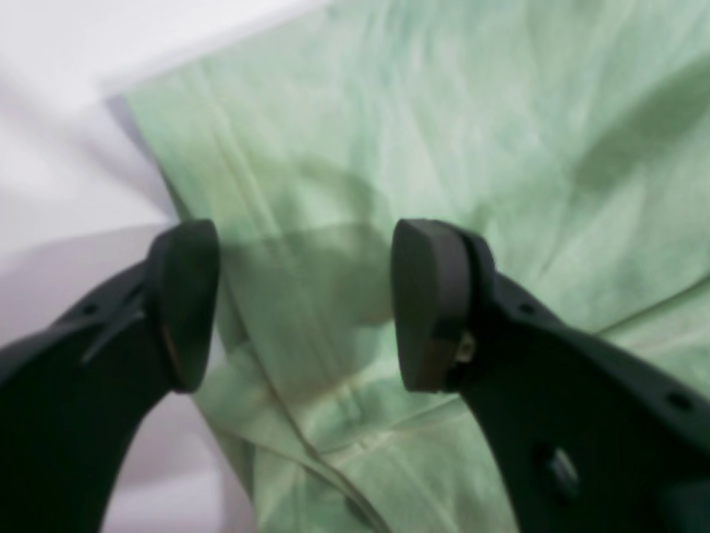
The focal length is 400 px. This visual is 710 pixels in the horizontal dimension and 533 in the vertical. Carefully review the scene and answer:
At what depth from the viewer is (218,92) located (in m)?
0.108

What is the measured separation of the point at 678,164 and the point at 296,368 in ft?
0.449

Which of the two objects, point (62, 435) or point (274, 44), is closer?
point (62, 435)

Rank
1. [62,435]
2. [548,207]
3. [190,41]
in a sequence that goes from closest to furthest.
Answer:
[62,435] < [190,41] < [548,207]

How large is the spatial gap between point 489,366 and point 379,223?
0.058 metres

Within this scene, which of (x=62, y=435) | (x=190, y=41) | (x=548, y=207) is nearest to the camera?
(x=62, y=435)

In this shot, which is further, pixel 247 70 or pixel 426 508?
pixel 426 508

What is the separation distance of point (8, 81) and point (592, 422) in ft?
0.498

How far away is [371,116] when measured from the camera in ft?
0.389

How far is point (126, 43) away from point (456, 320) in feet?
0.352

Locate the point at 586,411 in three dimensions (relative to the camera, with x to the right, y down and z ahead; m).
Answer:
(0.035, 0.022, 0.064)

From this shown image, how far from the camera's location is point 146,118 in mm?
106

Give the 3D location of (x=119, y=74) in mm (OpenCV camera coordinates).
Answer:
(-63, -52, 102)

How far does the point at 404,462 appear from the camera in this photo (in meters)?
0.137

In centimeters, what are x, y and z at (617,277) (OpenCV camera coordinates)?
(8.5, 0.4, 13.9)

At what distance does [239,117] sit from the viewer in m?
0.111

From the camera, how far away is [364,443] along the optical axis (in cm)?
13.3

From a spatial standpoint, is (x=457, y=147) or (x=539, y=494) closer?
(x=539, y=494)

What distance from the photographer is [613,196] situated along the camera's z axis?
13.7 cm

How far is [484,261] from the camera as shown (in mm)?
81

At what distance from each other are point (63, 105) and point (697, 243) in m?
0.199

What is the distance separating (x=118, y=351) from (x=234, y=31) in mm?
86

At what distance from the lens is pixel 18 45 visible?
9.6 centimetres
